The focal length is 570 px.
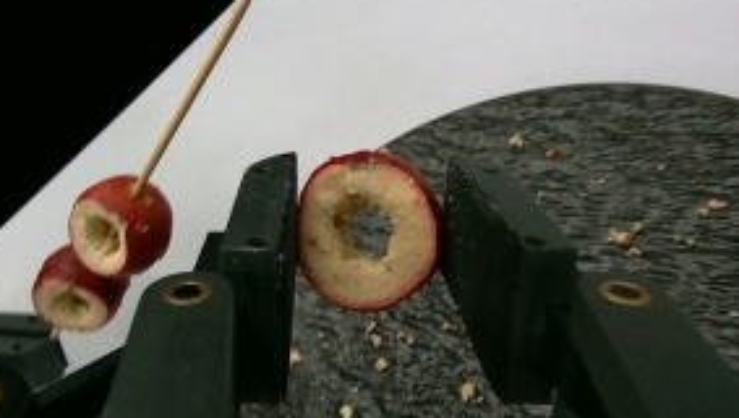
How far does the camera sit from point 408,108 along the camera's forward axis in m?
0.283

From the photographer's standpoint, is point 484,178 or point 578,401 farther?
point 484,178

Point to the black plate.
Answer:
(659,275)

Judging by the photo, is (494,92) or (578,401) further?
(494,92)

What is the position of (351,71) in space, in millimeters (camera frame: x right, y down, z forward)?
(-11, -82, 332)

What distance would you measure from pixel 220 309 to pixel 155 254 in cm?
11.8

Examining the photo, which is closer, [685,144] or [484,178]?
[484,178]

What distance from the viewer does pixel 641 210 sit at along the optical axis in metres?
0.175

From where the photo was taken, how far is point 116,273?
171 mm

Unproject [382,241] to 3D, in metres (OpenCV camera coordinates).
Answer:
(0.004, 0.012, 0.218)

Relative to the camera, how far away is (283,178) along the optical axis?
0.330 feet

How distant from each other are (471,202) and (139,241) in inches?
4.50

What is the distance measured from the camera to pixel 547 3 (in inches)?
11.02

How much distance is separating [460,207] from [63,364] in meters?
0.185

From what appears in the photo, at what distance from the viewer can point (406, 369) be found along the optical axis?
7.26 inches

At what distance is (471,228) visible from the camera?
0.094 meters

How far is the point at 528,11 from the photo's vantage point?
11.14 inches

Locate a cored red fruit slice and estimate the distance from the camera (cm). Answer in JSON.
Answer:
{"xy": [335, 241], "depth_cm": 10.5}

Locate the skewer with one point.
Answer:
[202,77]

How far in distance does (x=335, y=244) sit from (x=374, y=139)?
180 millimetres
